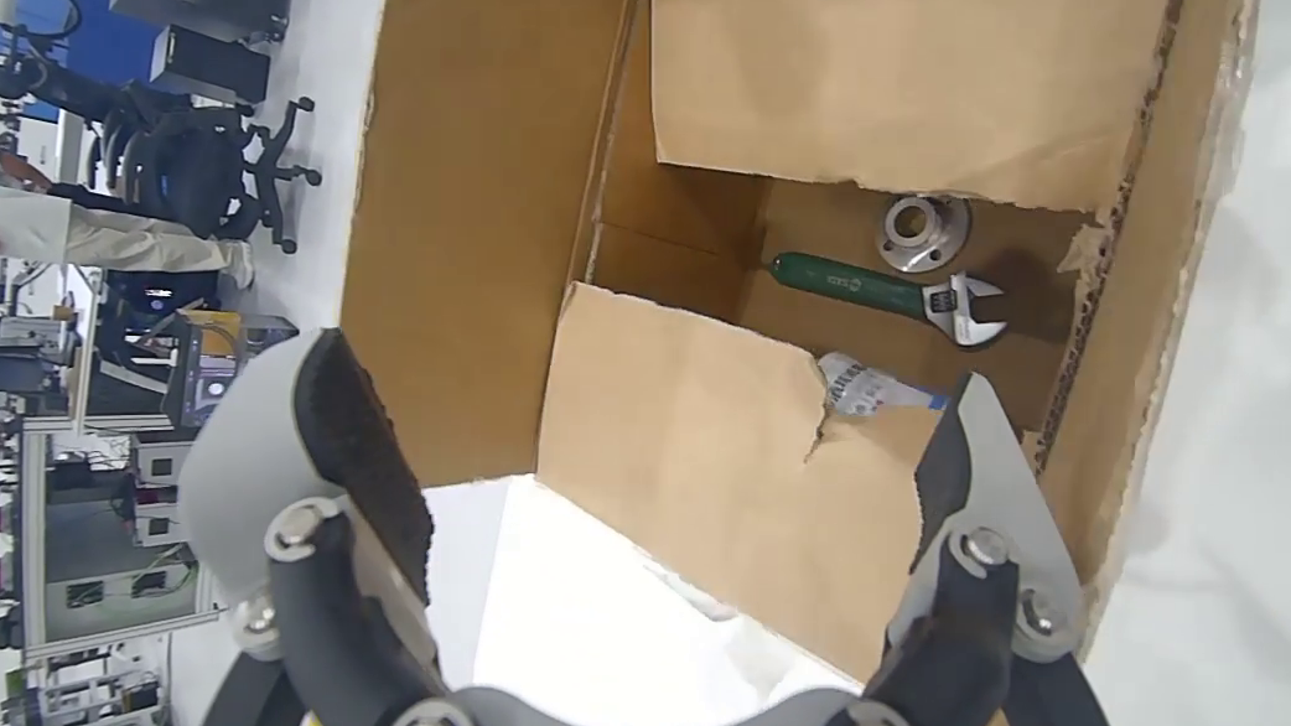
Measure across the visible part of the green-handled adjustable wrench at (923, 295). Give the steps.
Real size ≈ 13.5 cm
Opposite edges: (793, 251), (1007, 324)
Size in pixels = √((1007 − 793)² + (324 − 251)²) = 226 px
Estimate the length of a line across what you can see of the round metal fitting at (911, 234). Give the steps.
Real size ≈ 4.9 cm
Opposite edges: (879, 234), (968, 234)
Size in pixels = 968 − 879 = 89 px
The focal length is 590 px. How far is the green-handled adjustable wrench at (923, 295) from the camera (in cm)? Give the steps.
Depth = focal length × real size ÷ size in pixels = 590 × 13.5 ÷ 226 = 35.2 cm
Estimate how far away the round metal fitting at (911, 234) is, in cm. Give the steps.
Depth = focal length × real size ÷ size in pixels = 590 × 4.9 ÷ 89 = 32.5 cm
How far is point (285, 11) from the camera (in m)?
2.781
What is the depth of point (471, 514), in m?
1.695
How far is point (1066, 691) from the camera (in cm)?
7.6
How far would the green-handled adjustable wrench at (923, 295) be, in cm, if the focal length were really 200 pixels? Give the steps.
Depth = focal length × real size ÷ size in pixels = 200 × 13.5 ÷ 226 = 11.9 cm
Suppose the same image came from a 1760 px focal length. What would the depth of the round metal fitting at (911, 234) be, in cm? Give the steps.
Depth = focal length × real size ÷ size in pixels = 1760 × 4.9 ÷ 89 = 96.9 cm
